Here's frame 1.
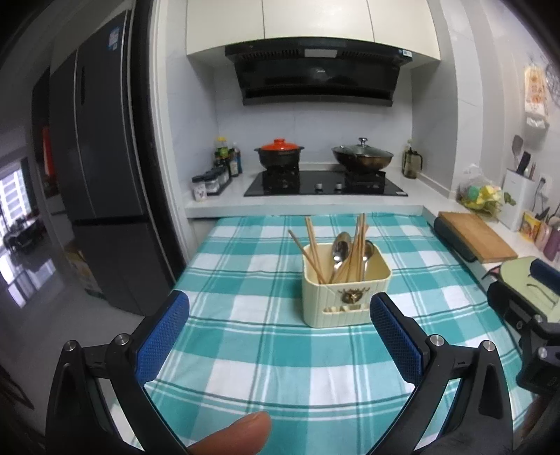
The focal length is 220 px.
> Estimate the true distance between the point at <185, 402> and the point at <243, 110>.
My estimate is 137.0 cm.
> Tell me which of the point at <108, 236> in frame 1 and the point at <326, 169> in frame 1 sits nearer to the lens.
The point at <108, 236> in frame 1 sits closer.
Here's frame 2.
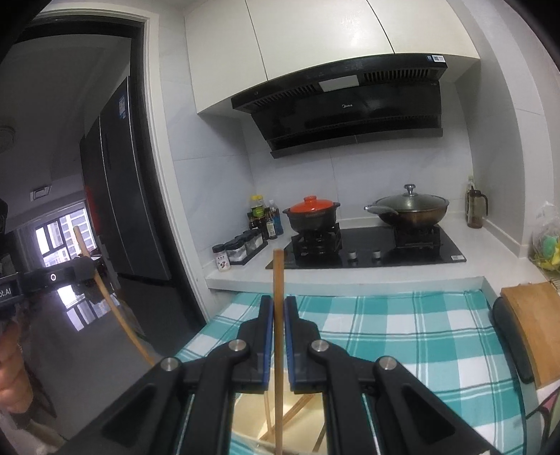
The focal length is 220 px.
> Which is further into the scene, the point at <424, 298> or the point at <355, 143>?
I think the point at <355, 143>.
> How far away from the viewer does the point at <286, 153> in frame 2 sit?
108.8 cm.
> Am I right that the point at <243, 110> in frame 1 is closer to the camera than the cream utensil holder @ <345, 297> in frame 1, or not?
No
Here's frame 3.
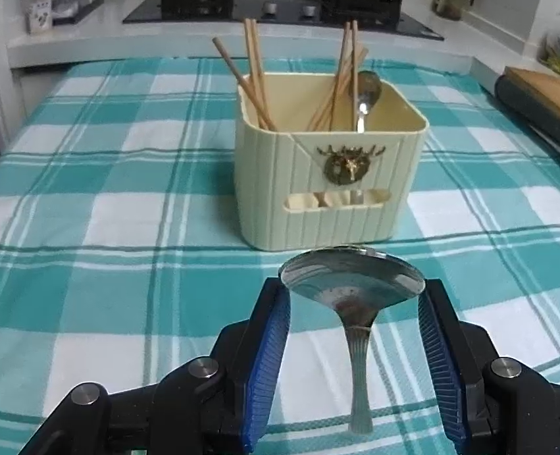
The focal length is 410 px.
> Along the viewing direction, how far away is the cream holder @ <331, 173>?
Close to 32.2 cm.
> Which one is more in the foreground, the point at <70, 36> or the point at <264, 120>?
The point at <264, 120> is nearer the lens.
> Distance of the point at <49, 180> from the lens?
Looks like 42.6 cm.
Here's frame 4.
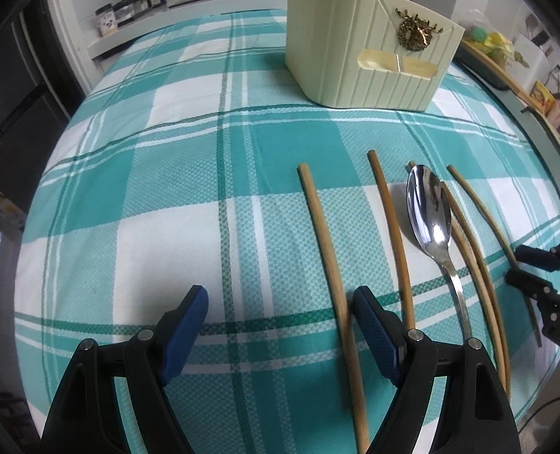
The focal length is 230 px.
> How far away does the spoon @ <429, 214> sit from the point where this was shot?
Somewhere near 12.0 cm.
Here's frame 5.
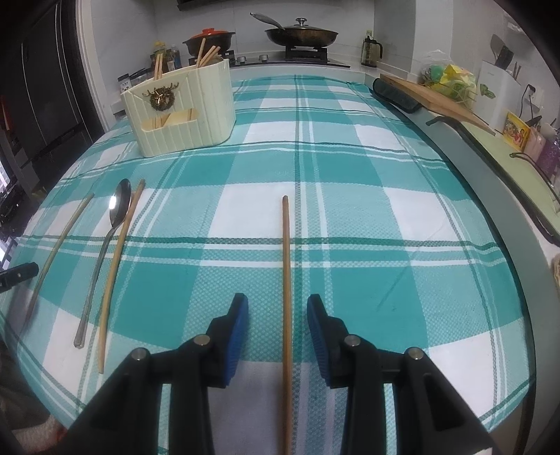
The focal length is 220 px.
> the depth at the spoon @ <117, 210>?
The camera is 19.6 cm from the spoon @ <117, 210>.
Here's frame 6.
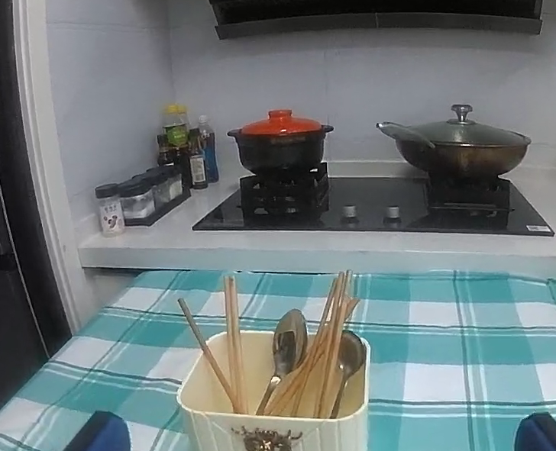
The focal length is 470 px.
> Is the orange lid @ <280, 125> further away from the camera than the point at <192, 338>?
Yes
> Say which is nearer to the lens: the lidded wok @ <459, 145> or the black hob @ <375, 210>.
Should be the lidded wok.
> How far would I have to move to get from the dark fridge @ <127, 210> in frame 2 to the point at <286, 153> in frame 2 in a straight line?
Best guess: 86.6 cm.
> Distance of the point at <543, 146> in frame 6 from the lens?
The point at <543, 146> in frame 6 sits about 118.3 cm away.
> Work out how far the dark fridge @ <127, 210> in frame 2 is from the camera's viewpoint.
Maybe 91.7 cm.
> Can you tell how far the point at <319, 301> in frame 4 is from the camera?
Estimated at 11.6 cm.
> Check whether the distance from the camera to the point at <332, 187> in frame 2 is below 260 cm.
Yes
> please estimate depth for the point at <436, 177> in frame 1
The depth is 90.6 cm.
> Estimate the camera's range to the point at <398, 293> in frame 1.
I'd say 45.0 cm.
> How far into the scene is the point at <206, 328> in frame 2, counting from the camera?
About 61.1 cm from the camera.
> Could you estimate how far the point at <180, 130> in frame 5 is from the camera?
The depth is 25.9 cm.
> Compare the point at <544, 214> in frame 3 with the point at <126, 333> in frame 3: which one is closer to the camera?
The point at <126, 333> in frame 3.
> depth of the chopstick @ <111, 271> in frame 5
Depth: 15.6 cm.
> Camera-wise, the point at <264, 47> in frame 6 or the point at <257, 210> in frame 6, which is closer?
Pretty sure it's the point at <257, 210> in frame 6.
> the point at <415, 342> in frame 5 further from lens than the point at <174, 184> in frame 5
No
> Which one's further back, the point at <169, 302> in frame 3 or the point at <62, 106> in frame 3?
The point at <62, 106> in frame 3, I'd say.
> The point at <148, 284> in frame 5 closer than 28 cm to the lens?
Yes
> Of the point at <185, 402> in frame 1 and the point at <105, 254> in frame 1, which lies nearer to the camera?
The point at <185, 402> in frame 1 is closer.
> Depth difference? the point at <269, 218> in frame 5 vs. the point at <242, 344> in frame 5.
Something like 6.6 cm.
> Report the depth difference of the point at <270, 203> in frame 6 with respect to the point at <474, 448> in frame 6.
It's 65.2 cm deeper.
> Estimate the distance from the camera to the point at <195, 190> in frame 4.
Around 14.4 cm.
